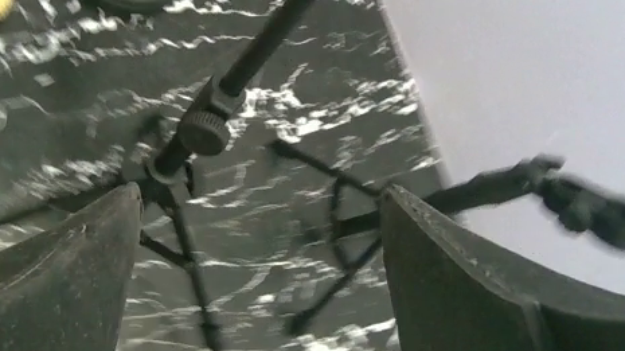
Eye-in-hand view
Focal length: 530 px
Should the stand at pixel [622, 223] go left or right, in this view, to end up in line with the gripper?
Left.
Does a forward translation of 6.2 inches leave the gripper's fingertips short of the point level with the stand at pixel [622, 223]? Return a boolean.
False
